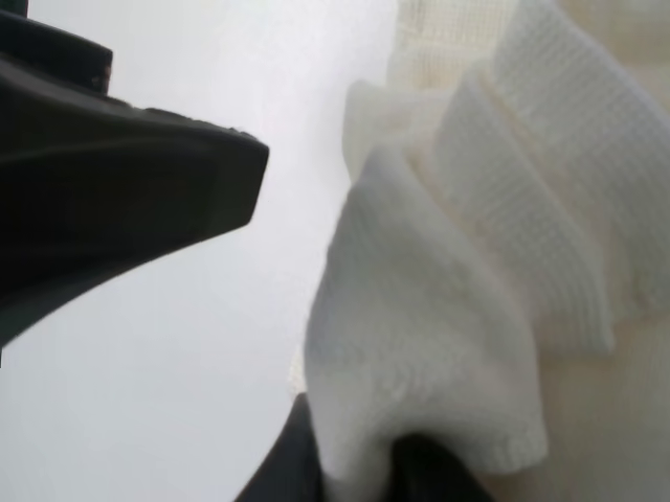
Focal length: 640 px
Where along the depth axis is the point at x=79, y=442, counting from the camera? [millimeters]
~373 mm
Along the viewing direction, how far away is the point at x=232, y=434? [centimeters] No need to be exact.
~26 cm
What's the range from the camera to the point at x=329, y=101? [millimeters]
~207 mm
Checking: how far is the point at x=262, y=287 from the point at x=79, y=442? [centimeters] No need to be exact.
~20 cm
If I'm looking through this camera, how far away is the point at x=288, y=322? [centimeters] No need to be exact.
~24 cm
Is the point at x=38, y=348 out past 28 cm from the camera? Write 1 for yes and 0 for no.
1
